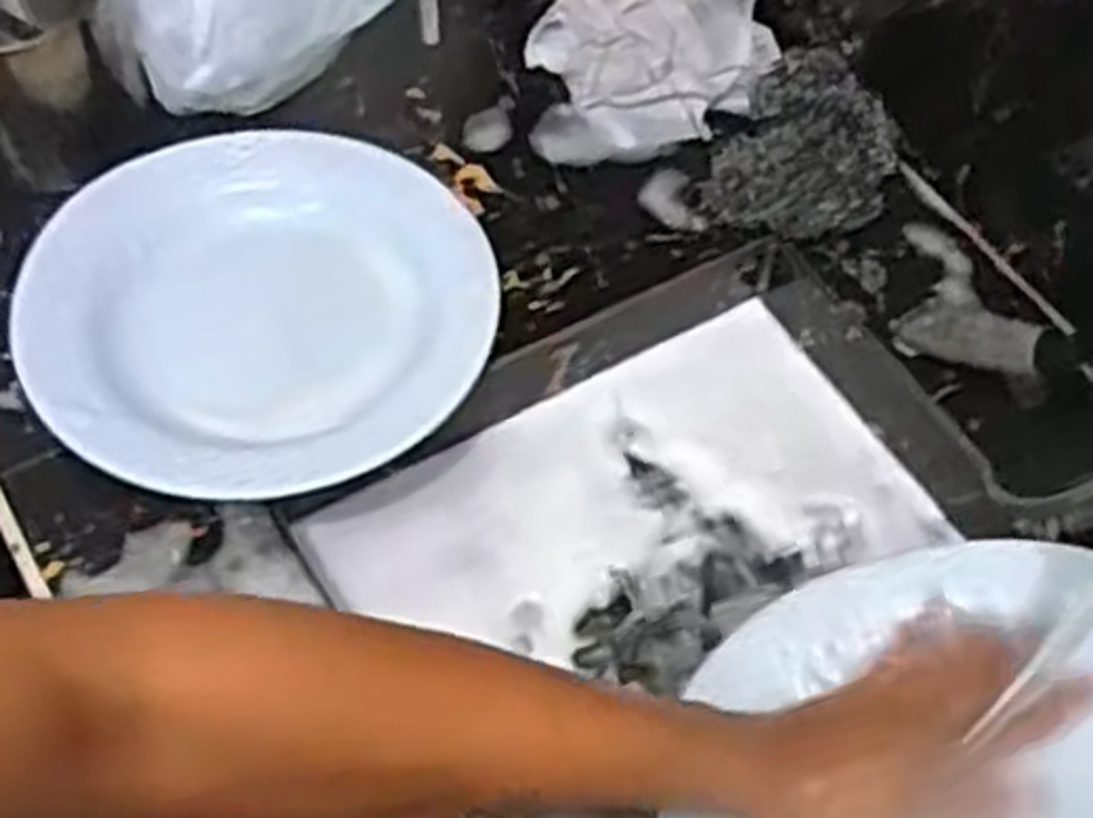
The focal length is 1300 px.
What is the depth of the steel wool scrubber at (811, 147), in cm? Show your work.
Edge pixels: (706, 153), (899, 153)
Real size ≈ 11.6 cm
Apparent size = 899 - 706 = 193 px
Distance from the camera = focal length · real size / apparent size = 1300 · 11.6 / 193 = 78.1 cm
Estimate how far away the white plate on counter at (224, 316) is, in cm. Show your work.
Edge pixels: (8, 310), (501, 310)
Real size ≈ 27.2 cm
Apparent size = 501 - 8 = 493 px
Distance from the camera = focal length · real size / apparent size = 1300 · 27.2 / 493 = 71.7 cm
